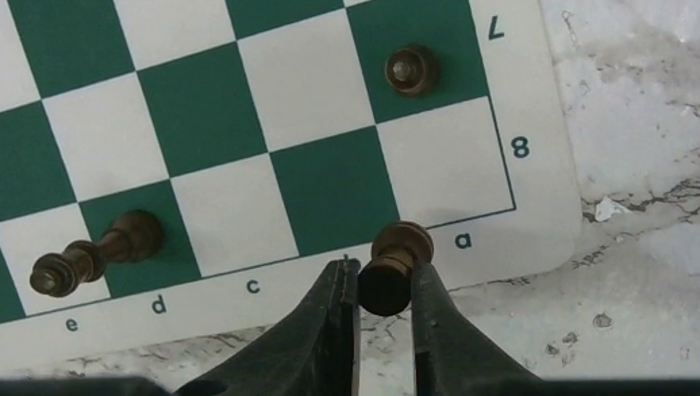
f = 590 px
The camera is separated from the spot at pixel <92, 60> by 8.0 inches.
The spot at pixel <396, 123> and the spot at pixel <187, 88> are 2.8 inches apart.
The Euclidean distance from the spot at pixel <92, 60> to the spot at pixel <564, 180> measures 6.3 inches.
